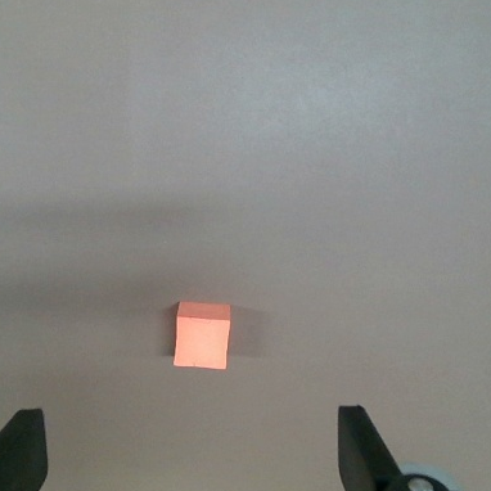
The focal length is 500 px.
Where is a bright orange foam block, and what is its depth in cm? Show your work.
Position in the image: (203, 323)
Edges: (200, 366), (204, 303)
Span in the image = √((204 − 200)² + (366 − 303)²) = 63 px
Actual span ≈ 7.5 cm
Distance = focal length × actual span ÷ span in the image = 500 × 7.5 ÷ 63 = 59.5 cm
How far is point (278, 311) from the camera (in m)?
0.630
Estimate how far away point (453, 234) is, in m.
0.608
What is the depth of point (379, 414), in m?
0.654
